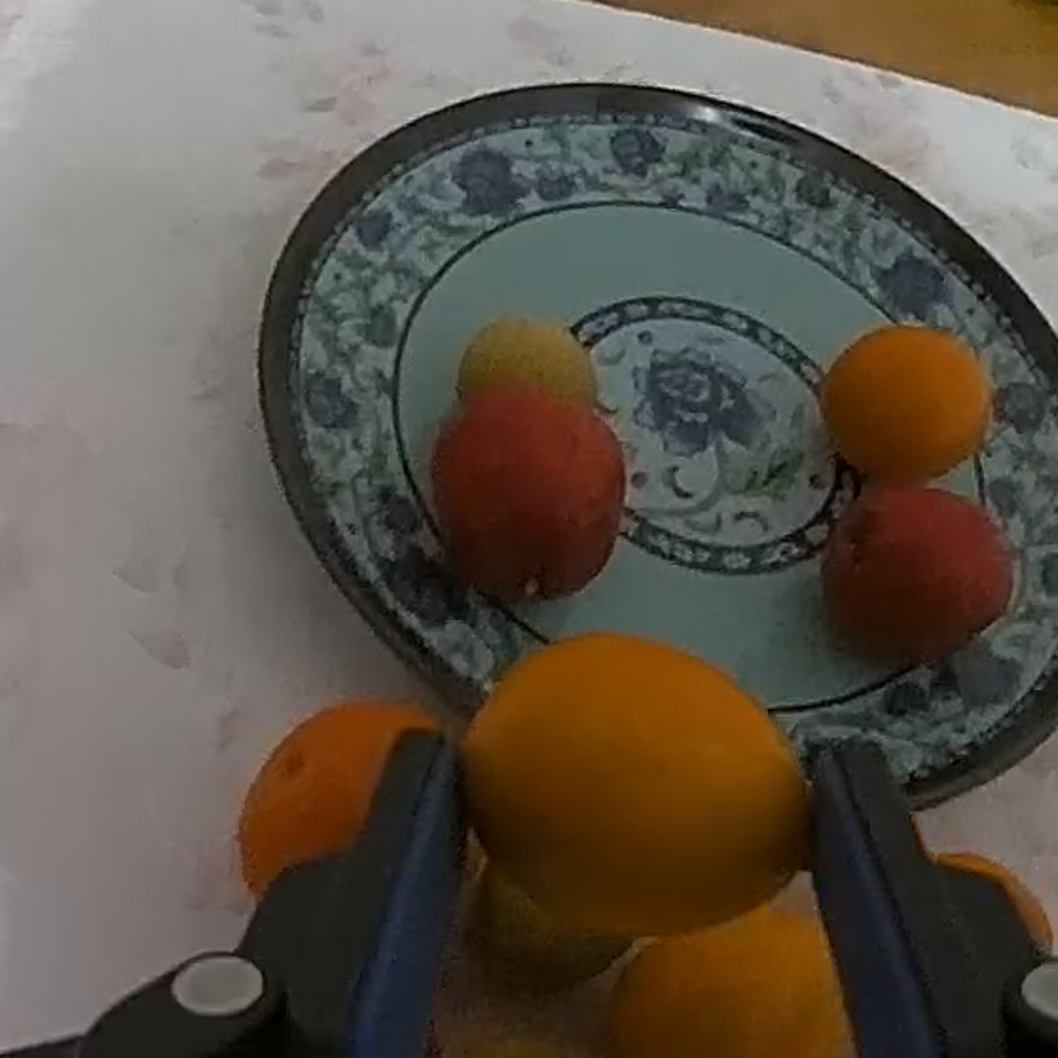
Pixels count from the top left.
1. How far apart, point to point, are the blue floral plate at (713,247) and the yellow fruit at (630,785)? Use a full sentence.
The direct distance between the blue floral plate at (713,247) and the yellow fruit at (630,785) works out to 17.5 cm.
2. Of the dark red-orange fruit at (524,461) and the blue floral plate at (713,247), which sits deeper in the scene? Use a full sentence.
Out of the dark red-orange fruit at (524,461) and the blue floral plate at (713,247), the one further from the camera is the blue floral plate.
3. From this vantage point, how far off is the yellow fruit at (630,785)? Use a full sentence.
By my estimate, the yellow fruit at (630,785) is 10.7 cm from the camera.
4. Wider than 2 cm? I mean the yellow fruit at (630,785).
Yes
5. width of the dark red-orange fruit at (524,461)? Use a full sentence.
The span of the dark red-orange fruit at (524,461) from edge to edge is 3.0 cm.
